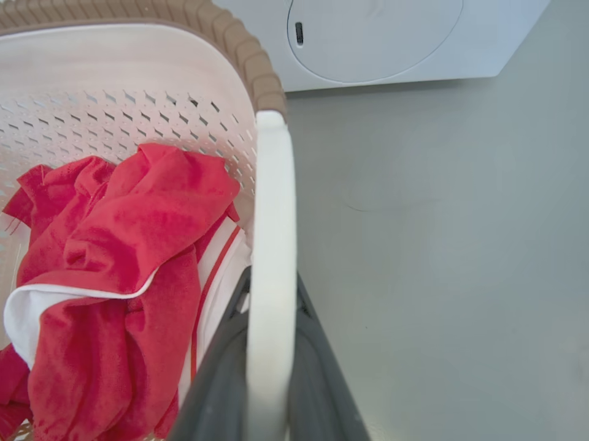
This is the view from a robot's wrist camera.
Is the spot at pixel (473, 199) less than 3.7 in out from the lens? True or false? false
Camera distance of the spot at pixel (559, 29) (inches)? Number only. 9.4
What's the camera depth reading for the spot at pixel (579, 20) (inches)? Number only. 9.3
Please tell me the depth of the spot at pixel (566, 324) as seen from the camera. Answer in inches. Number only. 7.6
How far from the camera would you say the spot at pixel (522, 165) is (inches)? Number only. 8.7
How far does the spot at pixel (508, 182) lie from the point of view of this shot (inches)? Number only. 8.6
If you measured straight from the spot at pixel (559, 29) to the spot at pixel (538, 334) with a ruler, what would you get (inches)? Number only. 8.7
